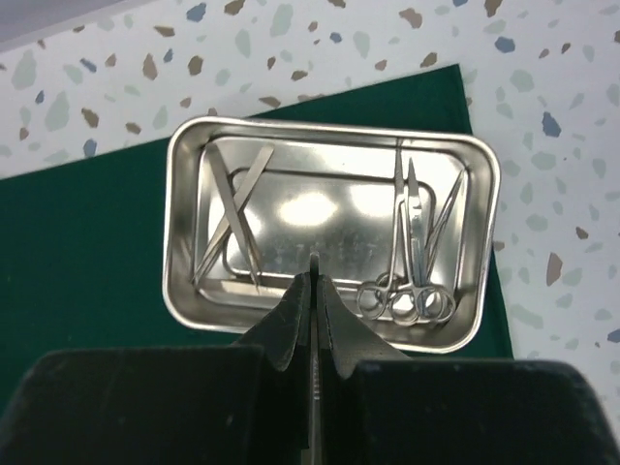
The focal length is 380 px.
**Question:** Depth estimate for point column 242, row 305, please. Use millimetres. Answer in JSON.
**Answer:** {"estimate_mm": 332}

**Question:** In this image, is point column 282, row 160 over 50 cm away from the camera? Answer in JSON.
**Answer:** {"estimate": false}

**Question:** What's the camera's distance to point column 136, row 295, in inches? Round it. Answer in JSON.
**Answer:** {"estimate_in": 13}

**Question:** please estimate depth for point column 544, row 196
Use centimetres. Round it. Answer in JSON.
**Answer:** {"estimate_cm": 31}

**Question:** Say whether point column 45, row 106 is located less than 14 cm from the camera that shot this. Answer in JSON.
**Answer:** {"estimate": false}

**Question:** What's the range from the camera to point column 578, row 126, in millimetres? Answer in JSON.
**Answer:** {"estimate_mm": 302}

